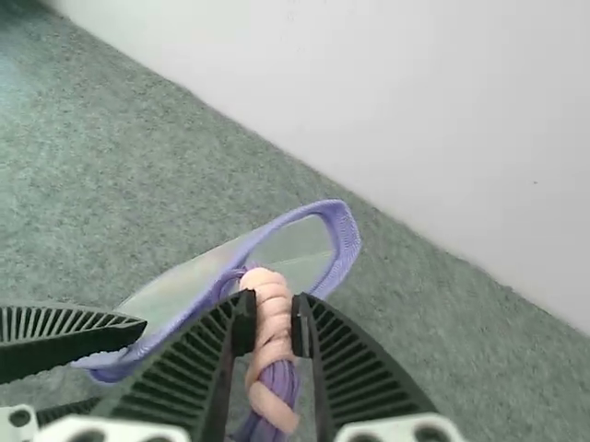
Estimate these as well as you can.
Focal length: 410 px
**Is it the case that pixel <326, 195> lies farther from the camera than pixel <159, 209>?
1. No
2. Yes**
2. Yes

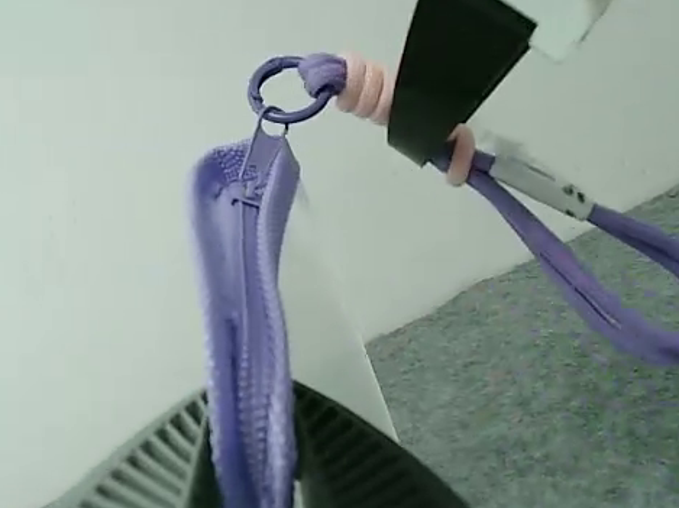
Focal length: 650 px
**Is it the case that pixel <659, 469> lies farther from the camera than pixel <62, 324>?
1. No
2. Yes**
1. No

